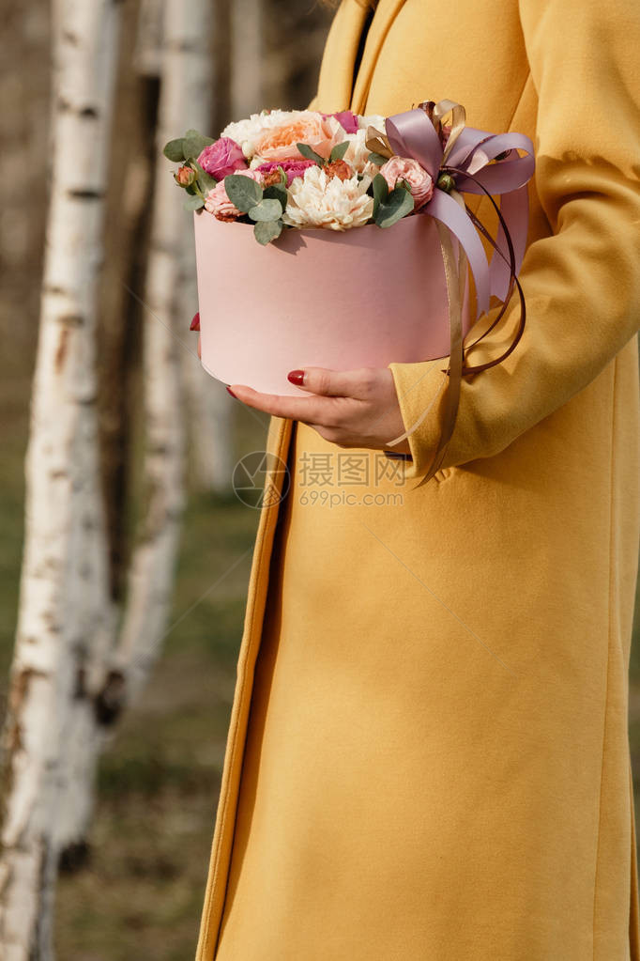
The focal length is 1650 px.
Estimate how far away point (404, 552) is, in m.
1.353
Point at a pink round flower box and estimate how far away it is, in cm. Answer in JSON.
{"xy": [318, 299], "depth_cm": 126.1}
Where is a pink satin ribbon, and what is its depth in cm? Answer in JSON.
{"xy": [466, 227], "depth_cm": 121.9}
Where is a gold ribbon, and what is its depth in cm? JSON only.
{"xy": [454, 348], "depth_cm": 122.1}
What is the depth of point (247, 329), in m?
1.303
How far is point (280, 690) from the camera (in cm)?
144.9
